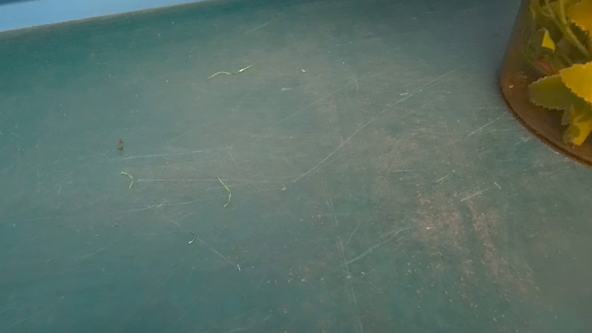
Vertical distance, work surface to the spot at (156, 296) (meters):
0.000
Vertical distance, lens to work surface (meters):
0.175
